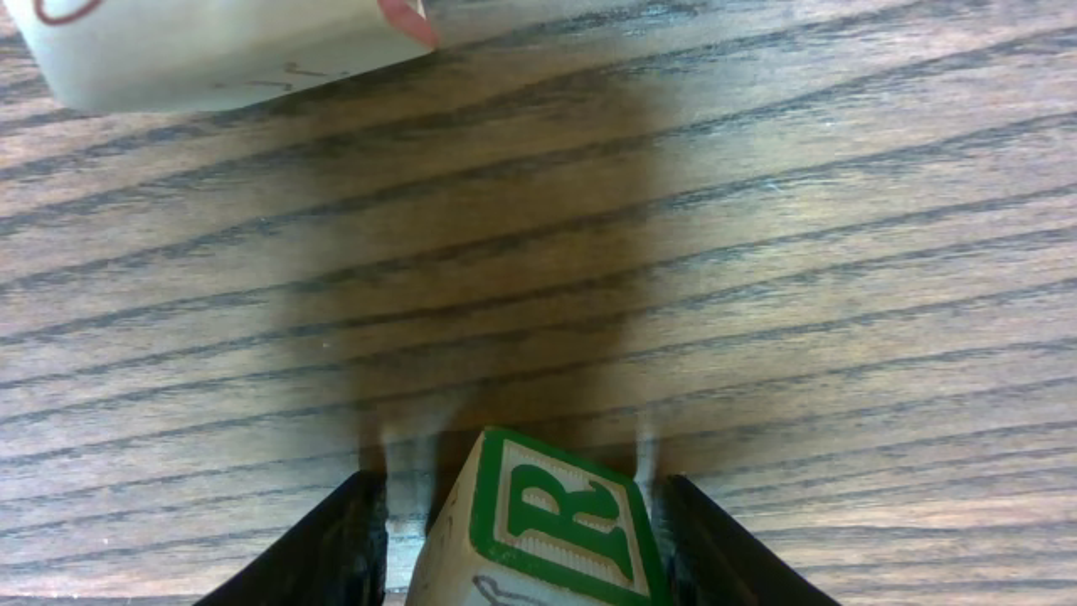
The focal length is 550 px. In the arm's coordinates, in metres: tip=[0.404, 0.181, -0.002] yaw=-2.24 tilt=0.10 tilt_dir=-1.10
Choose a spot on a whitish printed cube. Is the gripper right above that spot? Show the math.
Whitish printed cube: pixel (541, 541)
Where the gripper would land: (531, 480)
Gap right in the image ≈ 0.000 m
Gap up in the image ≈ 0.009 m (as if seen from straight overhead; perspective puts the point's pixel below the landing spot)
Image right, in the arm's axes = (cos(yaw), sin(yaw)) = (cos(-2.24), sin(-2.24)) = (-0.620, -0.784)
Image up, in the arm's axes = (-sin(yaw), cos(yaw)) = (0.784, -0.620)
Move = gap right × image right + gap up × image up = 0.000 × (-0.620, -0.784) + 0.009 × (0.784, -0.620) = (0.007, -0.006) m
New position = tip + move = (0.404, 0.181) + (0.007, -0.006) = (0.411, 0.175) m
Distance to move = √(0.007² + (-0.006)²) = 0.009 m
Lined up (within 0.02 m)? 0.009 < 0.02, so yes
